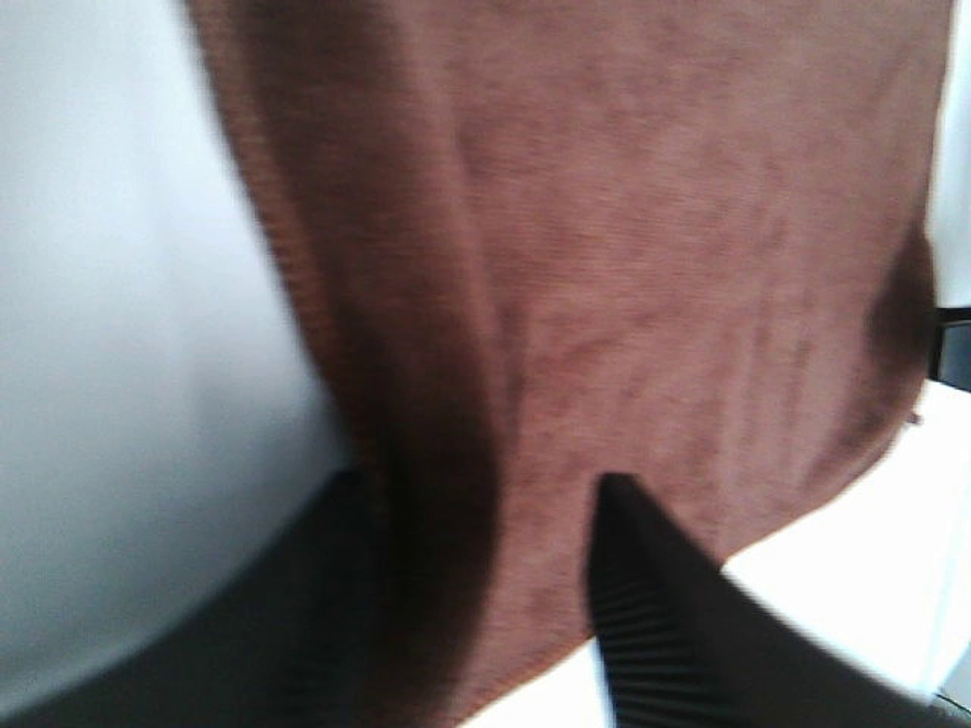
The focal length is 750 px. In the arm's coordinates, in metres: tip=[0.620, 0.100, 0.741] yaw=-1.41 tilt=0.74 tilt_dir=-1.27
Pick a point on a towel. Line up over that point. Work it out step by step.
Towel: at (607, 272)
Spot straight below the gripper: (408, 484)
Gap right in the picture ≈ 0.059 m
Gap up in the picture ≈ 0.031 m
Picture right, in the arm's axes = (cos(yaw), sin(yaw)) = (cos(-1.41), sin(-1.41)) = (0.160, -0.987)
Picture up, in the arm's axes = (-sin(yaw), cos(yaw)) = (0.987, 0.160)
Move = gap right * picture right + gap up * picture up = 0.059 * (0.160, -0.987) + 0.031 * (0.987, 0.160) = (0.040, -0.053) m
Goal = tip + move = (0.620, 0.100) + (0.040, -0.053) = (0.660, 0.047) m
Length of the move = sqrt(0.040^2 + (-0.053)^2) = 0.066 m
Lined up before the move (within 0.02 m)? 0.066 >= 0.02, so no
